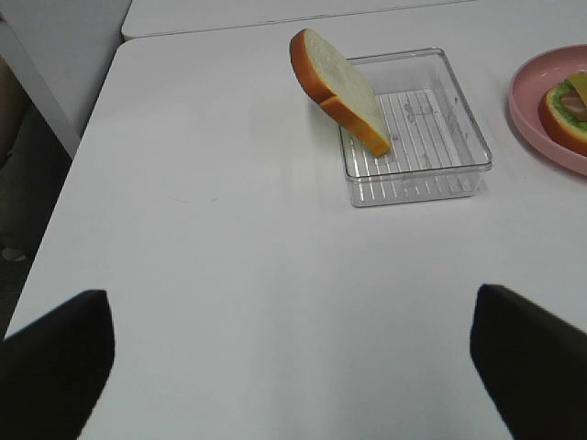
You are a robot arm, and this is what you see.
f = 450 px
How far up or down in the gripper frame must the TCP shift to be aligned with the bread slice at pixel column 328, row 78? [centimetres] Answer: Jog 2.7 cm up.
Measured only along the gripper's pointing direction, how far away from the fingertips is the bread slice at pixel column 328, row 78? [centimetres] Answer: The bread slice at pixel column 328, row 78: 34.4 cm.
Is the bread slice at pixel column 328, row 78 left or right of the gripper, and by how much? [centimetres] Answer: I'd say 4.0 cm to the right.
